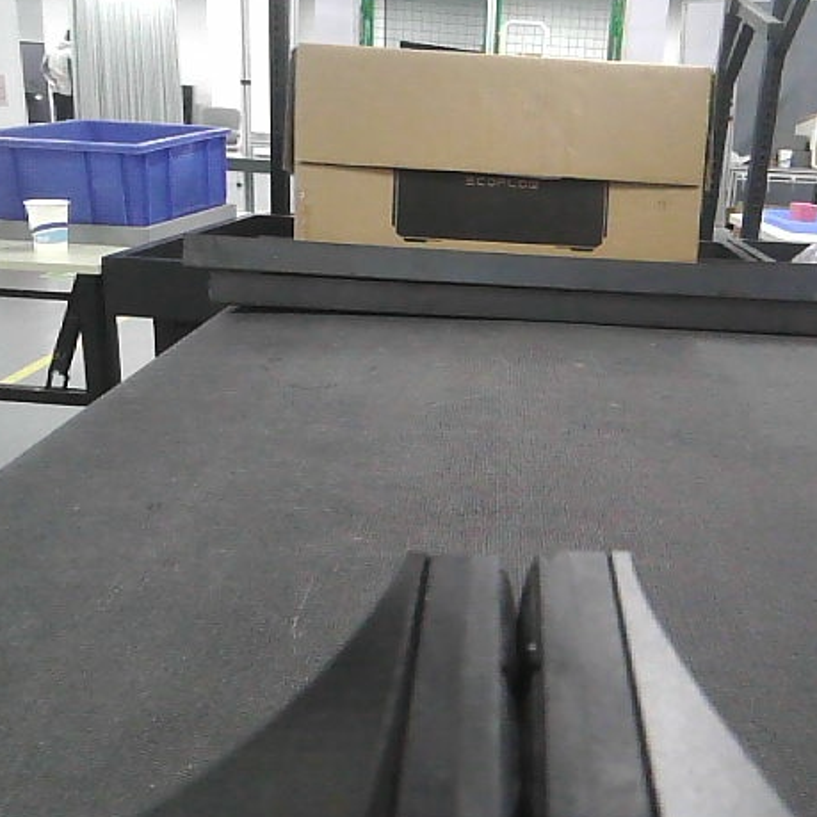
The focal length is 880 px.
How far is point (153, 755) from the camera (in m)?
0.318
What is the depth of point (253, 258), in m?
0.941
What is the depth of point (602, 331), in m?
0.941
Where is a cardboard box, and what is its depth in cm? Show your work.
Location: (502, 150)
Endpoints: (298, 141), (701, 167)
Apparent size = √((701 - 298)² + (167 - 141)²) = 404 px
Actual size ≈ 44.0 cm
Depth = focal length · actual size / apparent size = 880 · 44.0 / 404 = 95.8 cm
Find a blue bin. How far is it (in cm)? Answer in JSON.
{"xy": [98, 169], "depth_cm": 144.0}
